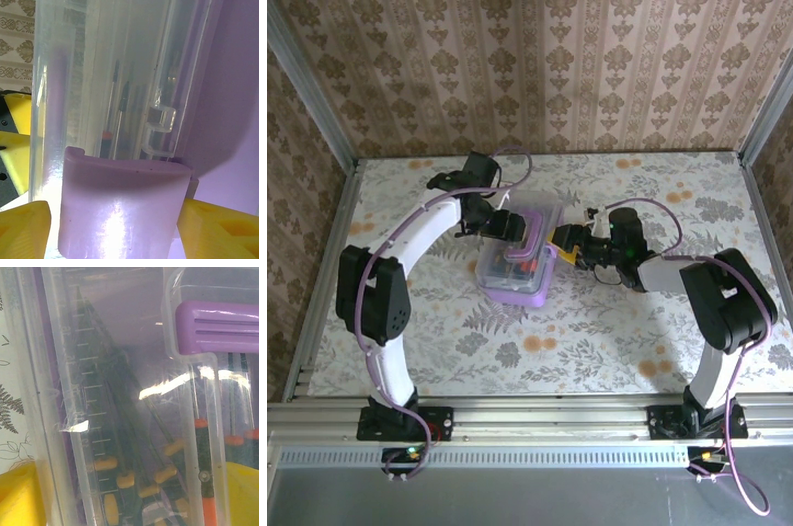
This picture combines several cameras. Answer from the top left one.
1. At what distance from the camera does the purple latch at column 123, row 205 appear? I need it in inches. Return JSON.
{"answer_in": 3.1}
2. What's the planar correction from the current tool axis to the purple latch at column 123, row 205? I need it in inches. Return JSON. Count right and up as positive.
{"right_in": 0.1, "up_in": 0.5}
